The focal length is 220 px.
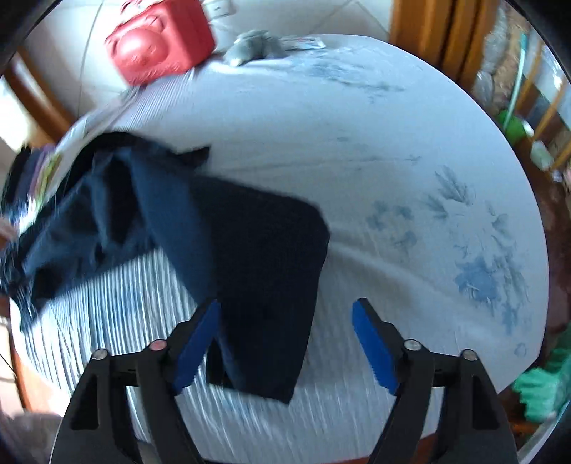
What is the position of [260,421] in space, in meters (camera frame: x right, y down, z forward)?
(-0.023, 0.171, 0.156)

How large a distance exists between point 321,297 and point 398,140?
231 mm

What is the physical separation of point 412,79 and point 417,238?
0.378 meters

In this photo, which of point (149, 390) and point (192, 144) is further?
point (192, 144)

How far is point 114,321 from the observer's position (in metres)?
0.202

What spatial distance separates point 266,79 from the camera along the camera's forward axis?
0.324m

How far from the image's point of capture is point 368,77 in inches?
12.17

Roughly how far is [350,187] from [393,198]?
0.051 meters

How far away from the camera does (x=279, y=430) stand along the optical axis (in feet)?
0.496

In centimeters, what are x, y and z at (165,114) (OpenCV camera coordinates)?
(-22.9, -24.8, 32.7)

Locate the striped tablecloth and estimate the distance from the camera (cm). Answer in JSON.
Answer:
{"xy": [357, 143], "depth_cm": 24.9}

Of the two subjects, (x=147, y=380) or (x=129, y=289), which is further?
(x=129, y=289)

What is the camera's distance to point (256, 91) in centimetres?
31.1

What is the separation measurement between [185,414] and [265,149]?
1.064 feet

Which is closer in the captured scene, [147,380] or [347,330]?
[147,380]

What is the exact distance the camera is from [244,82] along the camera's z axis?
0.330 m

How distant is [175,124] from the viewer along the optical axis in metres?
0.307

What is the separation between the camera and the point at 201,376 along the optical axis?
0.576 feet
